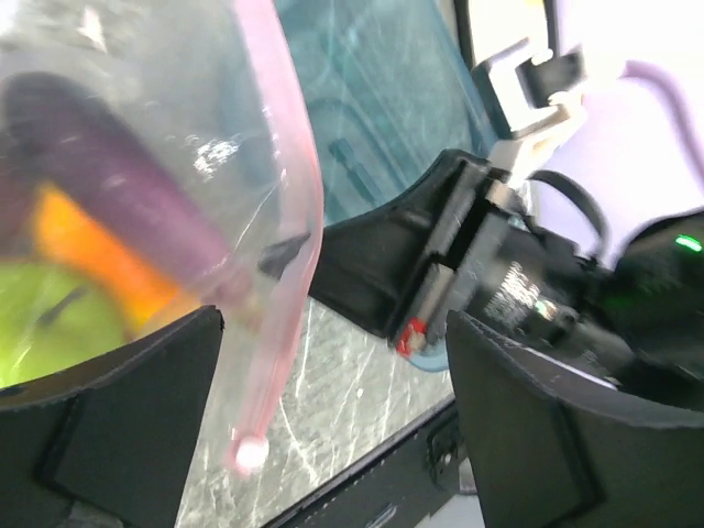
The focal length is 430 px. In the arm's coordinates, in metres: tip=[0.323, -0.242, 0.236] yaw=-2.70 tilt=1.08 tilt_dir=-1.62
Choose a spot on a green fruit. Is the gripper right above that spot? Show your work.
Green fruit: at (59, 321)
Spot straight below the gripper: (144, 291)
Gap right in the picture: about -0.051 m
Gap up in the picture: about -0.020 m
Picture right, in the arm's axes = (cos(yaw), sin(yaw)) = (cos(-2.70), sin(-2.70)) = (-0.904, -0.427)
Picture up, in the arm's axes = (-sin(yaw), cos(yaw)) = (0.427, -0.904)
Move = gap right * picture right + gap up * picture up = -0.051 * (-0.904, -0.427) + (-0.020) * (0.427, -0.904) = (0.038, 0.040) m
Target = tip + move = (0.323, -0.242) + (0.038, 0.040) = (0.361, -0.202) m
Distance to move = sqrt(0.038^2 + 0.040^2) = 0.055 m
Lined up (within 0.02 m)? 0.055 >= 0.02, so no
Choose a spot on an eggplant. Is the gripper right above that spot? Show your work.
Eggplant: at (64, 127)
Spot straight below the gripper: (144, 291)
Gap right in the picture: about -0.052 m
Gap up in the picture: about 0.107 m
Picture right, in the arm's axes = (cos(yaw), sin(yaw)) = (cos(-2.70), sin(-2.70)) = (-0.904, -0.427)
Picture up, in the arm's axes = (-sin(yaw), cos(yaw)) = (0.427, -0.904)
Move = gap right * picture right + gap up * picture up = -0.052 * (-0.904, -0.427) + 0.107 * (0.427, -0.904) = (0.093, -0.075) m
Target = tip + move = (0.323, -0.242) + (0.093, -0.075) = (0.416, -0.317) m
Distance to move = sqrt(0.093^2 + (-0.075)^2) = 0.119 m
Lined up (within 0.02 m)? 0.119 >= 0.02, so no
